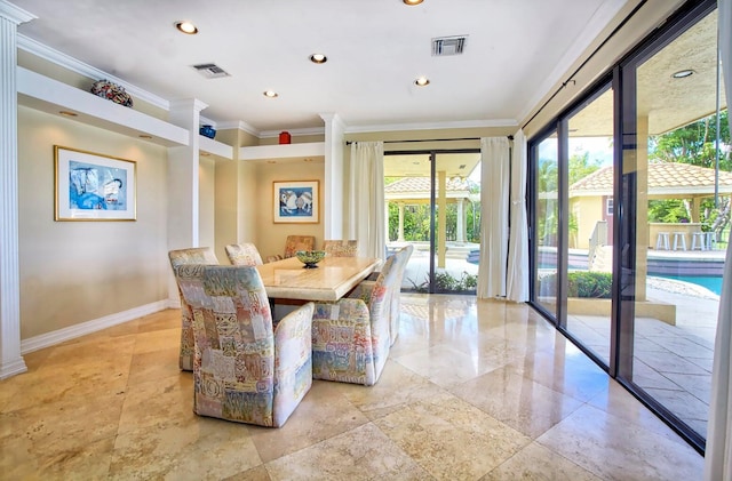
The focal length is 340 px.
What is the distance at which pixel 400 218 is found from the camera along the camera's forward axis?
5348 mm

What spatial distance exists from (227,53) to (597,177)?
131 inches

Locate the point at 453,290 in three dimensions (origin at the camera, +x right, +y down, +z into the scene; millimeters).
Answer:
(1356, 780, 5262)

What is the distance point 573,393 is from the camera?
221 cm

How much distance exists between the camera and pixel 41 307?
3.04 metres

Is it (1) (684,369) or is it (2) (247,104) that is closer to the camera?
(1) (684,369)

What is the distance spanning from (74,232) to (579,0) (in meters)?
4.62

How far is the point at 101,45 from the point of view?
284 cm

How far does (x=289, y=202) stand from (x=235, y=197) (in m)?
0.84

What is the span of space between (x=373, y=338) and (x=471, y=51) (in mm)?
2523

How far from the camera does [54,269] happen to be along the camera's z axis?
313cm

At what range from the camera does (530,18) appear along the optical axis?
2.46m

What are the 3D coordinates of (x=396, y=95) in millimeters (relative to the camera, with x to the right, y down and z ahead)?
(348, -1669, 3900)

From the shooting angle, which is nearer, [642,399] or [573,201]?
[642,399]

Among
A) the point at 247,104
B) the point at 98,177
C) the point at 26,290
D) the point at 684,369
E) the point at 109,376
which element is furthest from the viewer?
the point at 247,104

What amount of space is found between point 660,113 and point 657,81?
215mm

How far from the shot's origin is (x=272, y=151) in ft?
16.2

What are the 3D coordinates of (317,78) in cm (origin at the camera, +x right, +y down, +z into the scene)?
(-50, -166, 347)

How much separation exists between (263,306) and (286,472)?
2.41ft

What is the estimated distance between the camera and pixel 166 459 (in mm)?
1582

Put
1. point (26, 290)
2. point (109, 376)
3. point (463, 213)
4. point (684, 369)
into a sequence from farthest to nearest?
point (463, 213), point (26, 290), point (109, 376), point (684, 369)

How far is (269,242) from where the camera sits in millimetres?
5551

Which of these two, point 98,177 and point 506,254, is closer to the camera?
point 98,177
